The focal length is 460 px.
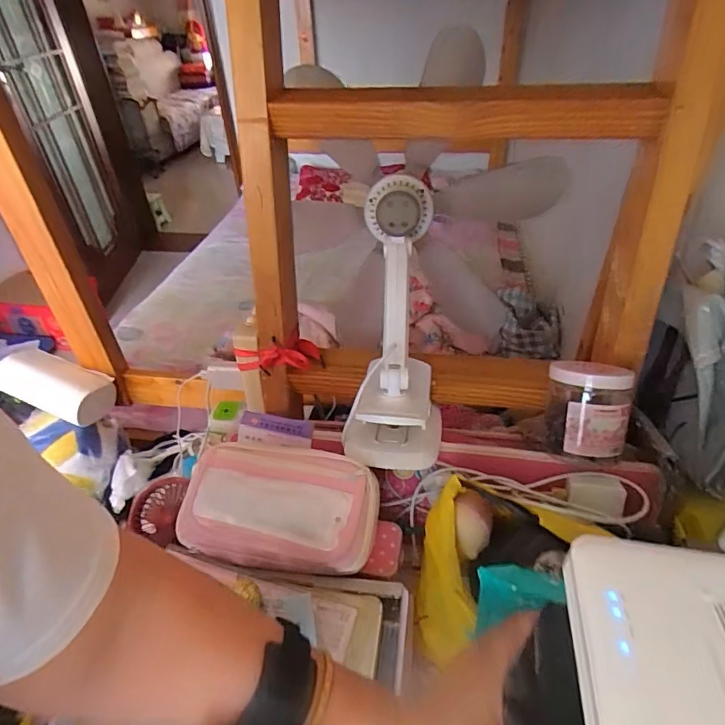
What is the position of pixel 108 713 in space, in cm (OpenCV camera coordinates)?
(-13.6, 18.8, 24.8)

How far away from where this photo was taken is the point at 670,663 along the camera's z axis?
0.235 meters

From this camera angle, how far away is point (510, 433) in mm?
580

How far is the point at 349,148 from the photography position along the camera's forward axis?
2.053 ft

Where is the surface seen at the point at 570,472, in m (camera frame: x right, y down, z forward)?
(0.230, 0.121, 0.512)

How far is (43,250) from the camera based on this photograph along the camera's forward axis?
0.745 metres

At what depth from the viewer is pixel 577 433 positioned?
48.8 cm

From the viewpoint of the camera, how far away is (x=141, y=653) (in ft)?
0.839

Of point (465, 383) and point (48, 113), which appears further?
point (48, 113)

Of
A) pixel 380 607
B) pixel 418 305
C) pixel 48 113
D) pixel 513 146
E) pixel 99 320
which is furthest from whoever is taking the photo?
pixel 48 113

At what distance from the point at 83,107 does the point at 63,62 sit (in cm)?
19.6

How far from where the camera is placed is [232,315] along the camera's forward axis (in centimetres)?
150.1

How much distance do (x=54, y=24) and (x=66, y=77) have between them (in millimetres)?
219

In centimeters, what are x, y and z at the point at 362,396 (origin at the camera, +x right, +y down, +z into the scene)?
(0.0, 3.8, 51.7)

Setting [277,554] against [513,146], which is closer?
[277,554]

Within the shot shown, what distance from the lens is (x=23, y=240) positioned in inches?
29.14

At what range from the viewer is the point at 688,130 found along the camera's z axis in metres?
0.439

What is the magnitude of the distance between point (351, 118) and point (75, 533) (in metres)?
0.433

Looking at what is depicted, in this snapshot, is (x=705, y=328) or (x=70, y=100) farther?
(x=70, y=100)

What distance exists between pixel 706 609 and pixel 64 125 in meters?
2.649

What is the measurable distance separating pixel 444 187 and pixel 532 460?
38.7 cm

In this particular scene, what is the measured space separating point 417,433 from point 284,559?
19.9 cm

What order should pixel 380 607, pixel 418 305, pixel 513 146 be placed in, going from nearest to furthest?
pixel 380 607 < pixel 513 146 < pixel 418 305
